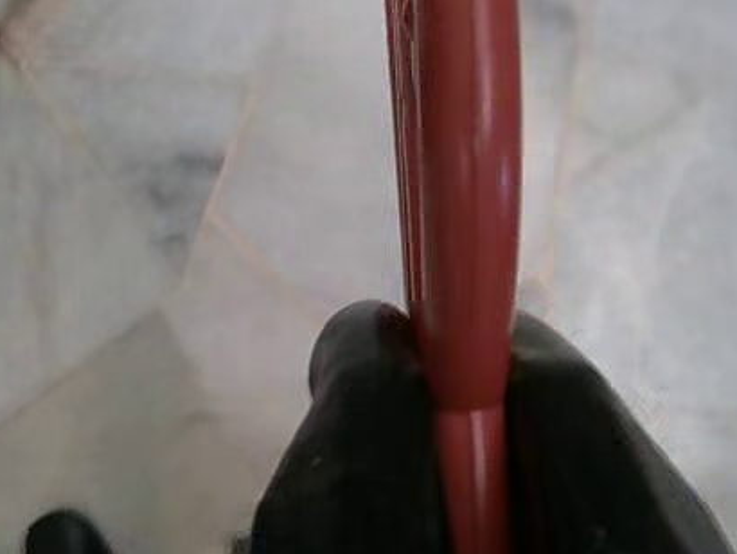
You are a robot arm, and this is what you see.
direct distance pixel <691, 103>–pixel <263, 391> (m): 0.460
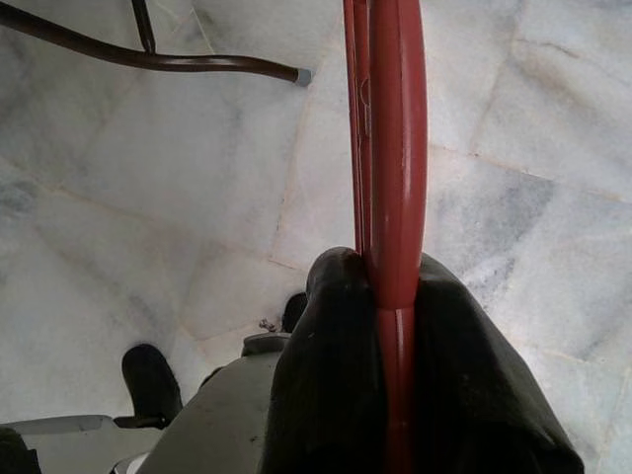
direct distance pixel <513, 110>–pixel <52, 231> (m): 0.756
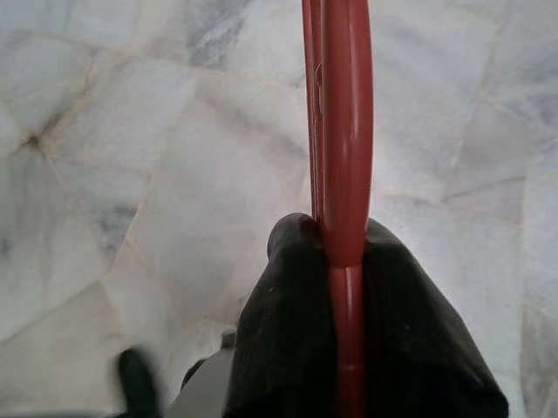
direct distance pixel <532, 171>–pixel <162, 63> (m): 0.724
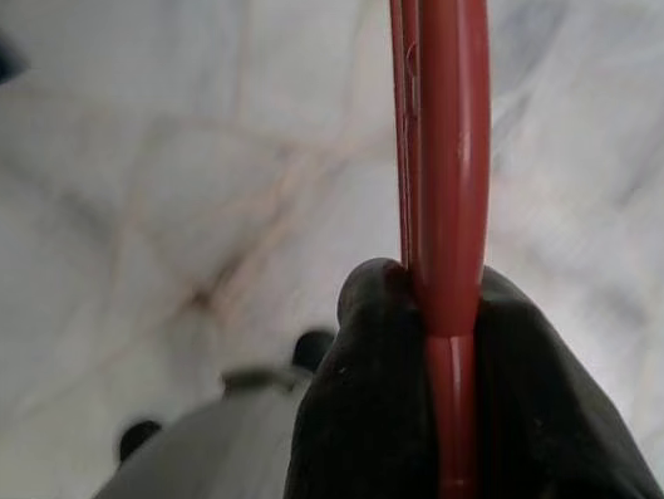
direct distance pixel <256, 79>–pixel <465, 125> (m): 0.635
